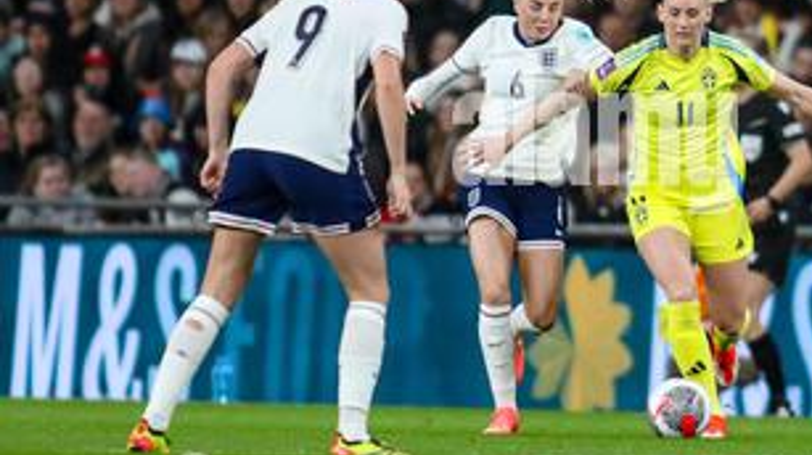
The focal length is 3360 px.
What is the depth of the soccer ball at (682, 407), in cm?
1625.0
